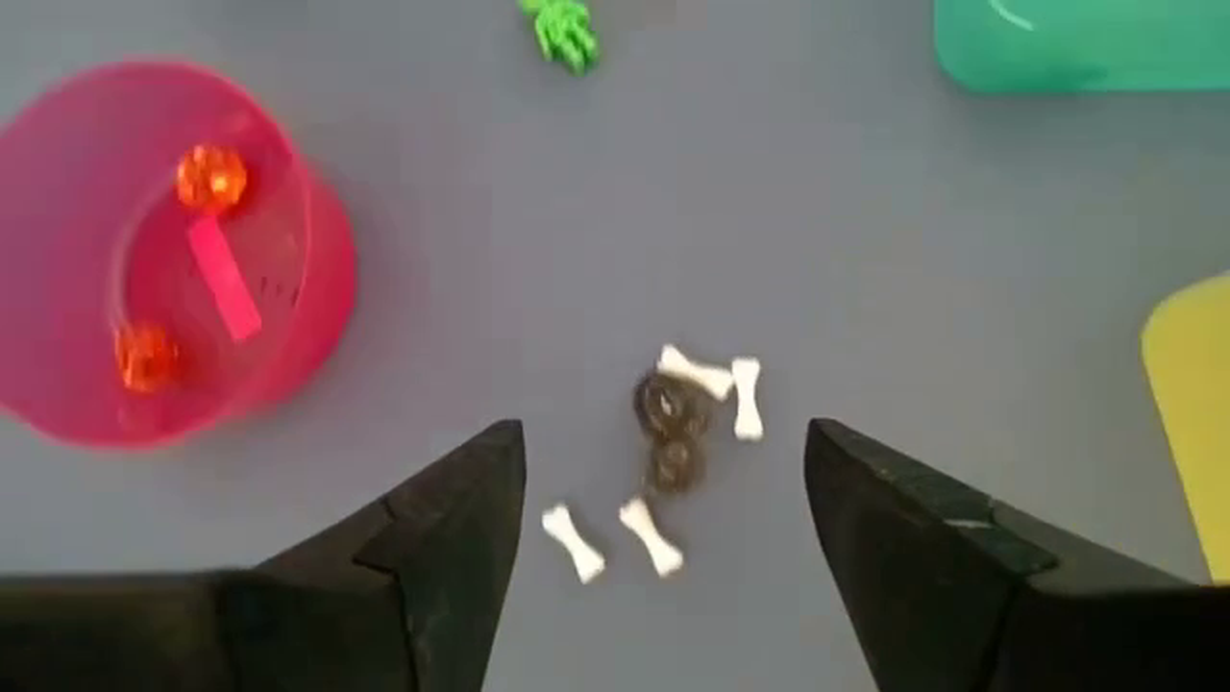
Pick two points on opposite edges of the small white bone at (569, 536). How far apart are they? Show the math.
Physical size ≈ 2.6 cm
Opposite edges: (550, 510), (597, 576)
Size in pixels = sqrt((597 - 550)^2 + (576 - 510)^2) = 81 px
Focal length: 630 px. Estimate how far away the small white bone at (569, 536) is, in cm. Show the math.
Distance = focal length * physical size / size in pixels = 630 * 2.6 / 81 = 20.2 cm
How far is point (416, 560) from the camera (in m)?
0.060
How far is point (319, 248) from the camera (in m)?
0.190
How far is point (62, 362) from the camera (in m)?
0.205
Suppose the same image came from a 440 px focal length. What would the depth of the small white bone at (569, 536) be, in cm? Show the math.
Distance = focal length * physical size / size in pixels = 440 * 2.6 / 81 = 14.1 cm
